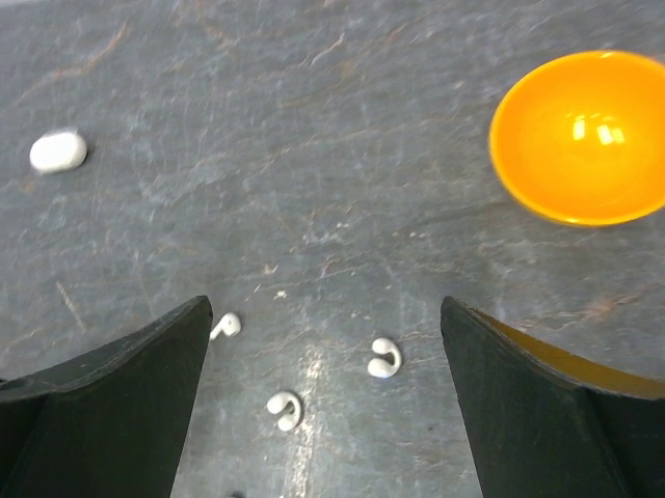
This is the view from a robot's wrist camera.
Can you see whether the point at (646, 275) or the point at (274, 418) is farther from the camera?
the point at (274, 418)
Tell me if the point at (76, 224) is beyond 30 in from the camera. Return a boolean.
false
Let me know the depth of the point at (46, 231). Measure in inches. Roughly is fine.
17 in
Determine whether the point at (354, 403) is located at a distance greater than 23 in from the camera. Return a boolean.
false
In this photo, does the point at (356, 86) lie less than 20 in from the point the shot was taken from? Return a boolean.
true
